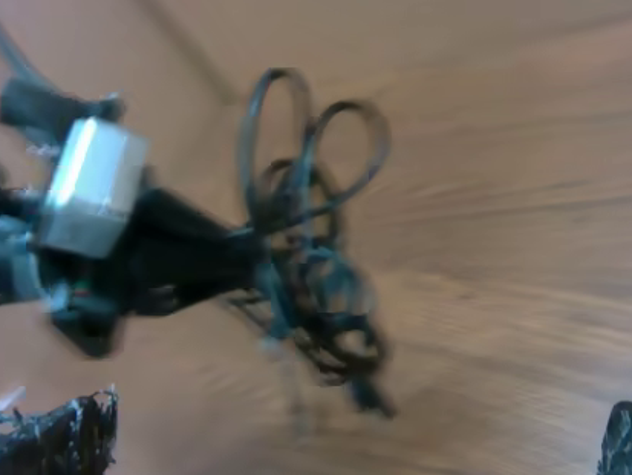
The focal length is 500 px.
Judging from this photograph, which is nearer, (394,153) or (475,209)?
(475,209)

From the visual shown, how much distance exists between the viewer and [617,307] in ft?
1.183

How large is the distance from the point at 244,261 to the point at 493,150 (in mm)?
382

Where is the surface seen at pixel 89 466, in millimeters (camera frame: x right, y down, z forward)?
(-38, 39, 87)

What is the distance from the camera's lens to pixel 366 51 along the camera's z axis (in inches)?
31.65

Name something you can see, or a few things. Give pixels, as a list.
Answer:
- cables (311,268)

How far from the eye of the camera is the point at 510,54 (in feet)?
2.080

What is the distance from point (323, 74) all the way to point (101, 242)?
755 millimetres

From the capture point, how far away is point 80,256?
0.226 m

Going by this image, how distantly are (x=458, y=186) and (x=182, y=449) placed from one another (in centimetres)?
41.6

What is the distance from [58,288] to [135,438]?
44.7 cm

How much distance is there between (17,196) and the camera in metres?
0.254

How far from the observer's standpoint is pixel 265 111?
97.8 centimetres

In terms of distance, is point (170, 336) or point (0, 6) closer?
point (170, 336)

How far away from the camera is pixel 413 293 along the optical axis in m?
0.489

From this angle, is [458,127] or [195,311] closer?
[458,127]

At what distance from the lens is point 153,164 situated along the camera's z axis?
108.2cm

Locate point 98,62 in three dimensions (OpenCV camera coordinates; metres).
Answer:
(-0.416, -0.339, 1.004)
